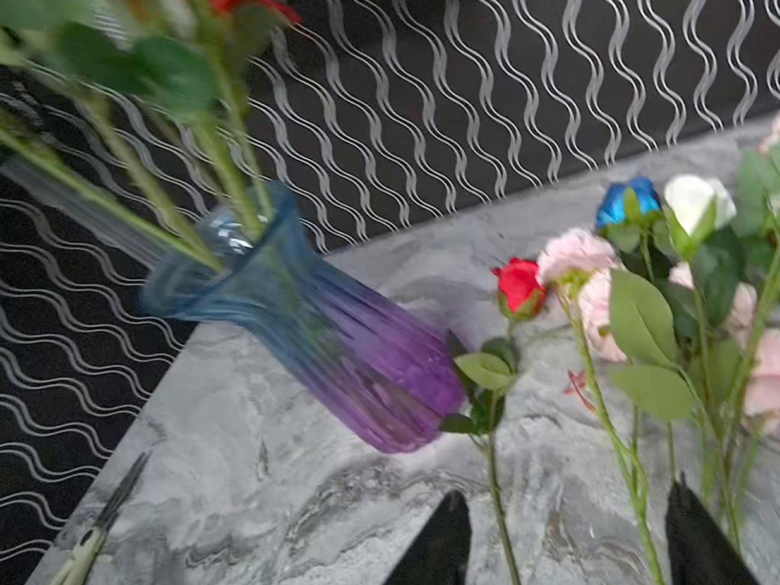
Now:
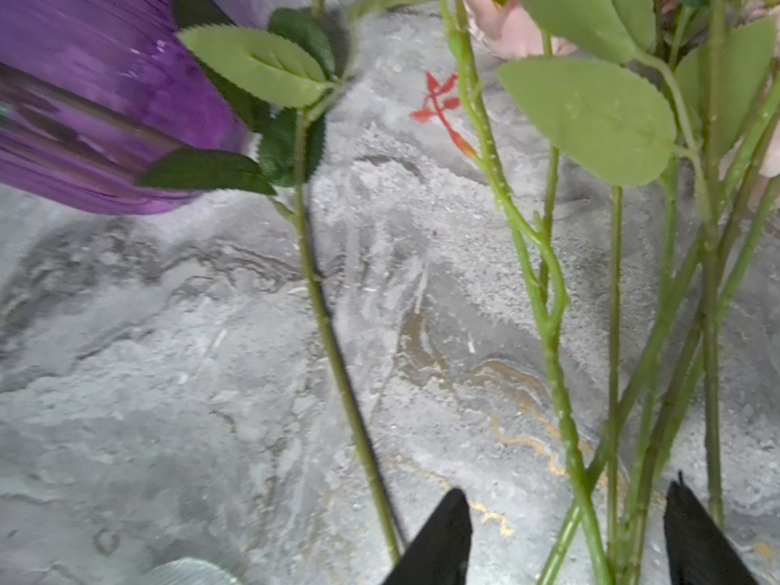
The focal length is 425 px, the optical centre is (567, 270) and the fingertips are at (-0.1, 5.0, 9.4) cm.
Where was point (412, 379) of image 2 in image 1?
[554, 556]
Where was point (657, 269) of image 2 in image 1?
[700, 474]
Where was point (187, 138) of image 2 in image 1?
[440, 408]
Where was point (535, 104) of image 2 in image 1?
[626, 385]
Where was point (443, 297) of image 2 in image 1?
[573, 499]
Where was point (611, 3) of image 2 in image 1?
[655, 343]
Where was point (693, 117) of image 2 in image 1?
[699, 388]
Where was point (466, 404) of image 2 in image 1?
[589, 573]
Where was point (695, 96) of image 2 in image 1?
[699, 378]
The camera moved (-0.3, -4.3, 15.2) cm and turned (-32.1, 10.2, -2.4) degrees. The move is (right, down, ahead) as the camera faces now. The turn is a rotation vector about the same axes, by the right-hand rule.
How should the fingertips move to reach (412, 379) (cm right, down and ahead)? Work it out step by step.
Match in image 1: (554, 556)
Lens distortion: small, but non-square pixels can throw off triangulation
Depth ~ 18.5 cm
Right of the camera ~ -6.7 cm
Down from the camera ~ 4.4 cm
Offset = (right, down, depth) - fingertips = (-6.7, 4.4, 18.5) - (-0.1, 5.0, 9.4) = (-6.6, -0.6, 9.1) cm
Between the fingers? no
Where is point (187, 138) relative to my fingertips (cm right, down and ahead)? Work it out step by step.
Match in image 1: (440, 408)
Lens distortion: small
With the camera's turn undone = (440, 408) rotated by (32.1, -10.2, 2.4) degrees = (352, 156)
Disparity in x = 352 - 187 = 165 px
Pixels from centre = 352 - 567 = -215 px
Depth = (focal length * move right - pixels from centre * move ahead) / disparity = (425 * (-0.3) - (-215) * 15.2) / 165 = (-127.5 - (-3268)) / 165 = 3140.5 / 165 = 19.0 cm
Right of the camera ~ -17.0 cm
Down from the camera ~ -5.5 cm
Offset = (right, down, depth) - fingertips = (-17.0, -5.5, 19.0) - (-0.1, 5.0, 9.4) = (-16.9, -10.5, 9.6) cm
Between the fingers? no
